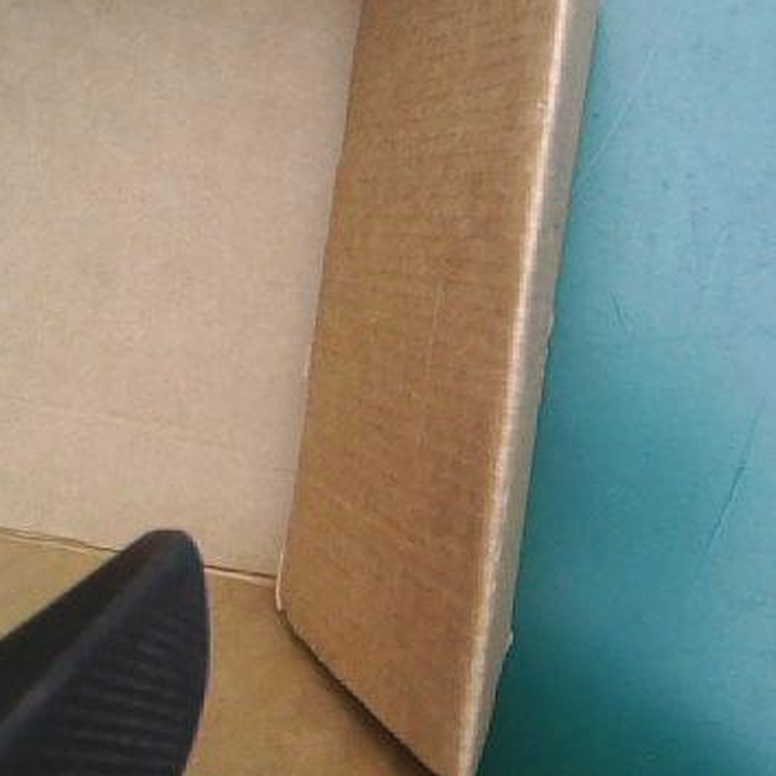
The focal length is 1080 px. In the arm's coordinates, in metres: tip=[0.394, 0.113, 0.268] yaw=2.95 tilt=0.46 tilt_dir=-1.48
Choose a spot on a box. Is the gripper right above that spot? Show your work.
Box: pixel (187, 147)
Going straight down, the gripper lands at: (586, 497)
Gap right in the picture ≈ -0.117 m
Gap up in the picture ≈ 0.097 m
Picture right, in the arm's axes = (cos(yaw), sin(yaw)) = (cos(2.95), sin(2.95)) = (-0.982, 0.190)
Picture up, in the arm's axes = (-sin(yaw), cos(yaw)) = (-0.190, -0.982)
Move = gap right × picture right + gap up × picture up = -0.117 × (-0.982, 0.190) + 0.097 × (-0.190, -0.982) = (0.096, -0.117) m
Goal = tip + move = (0.394, 0.113) + (0.096, -0.117) = (0.490, -0.004) m
Length of the move = √(0.096² + (-0.117)²) = 0.151 m
Lined up (within 0.02 m)? 0.151 ≥ 0.02, so no
